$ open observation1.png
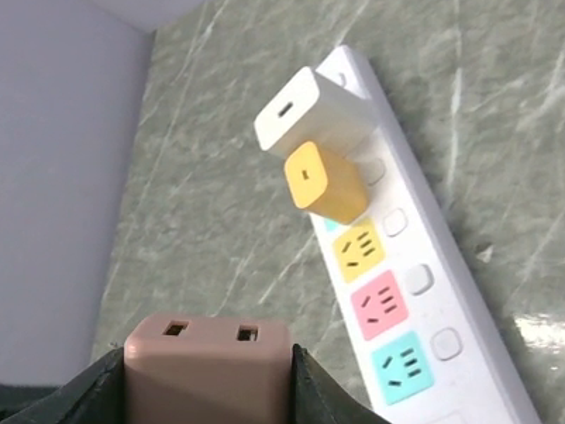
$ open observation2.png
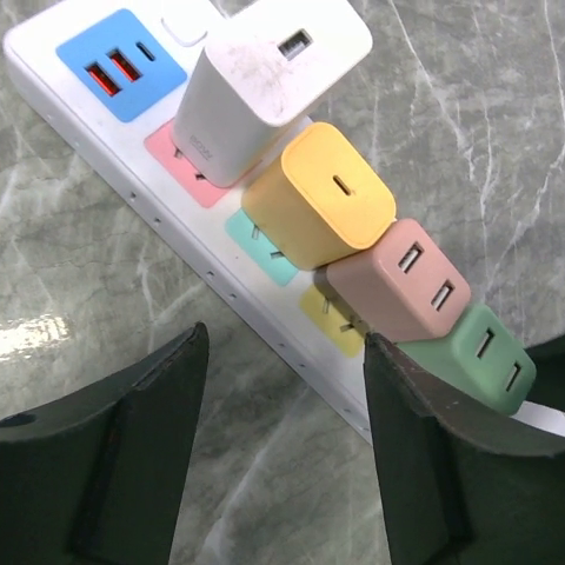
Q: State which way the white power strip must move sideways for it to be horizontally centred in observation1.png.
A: Left
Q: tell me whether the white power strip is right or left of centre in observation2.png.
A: Left
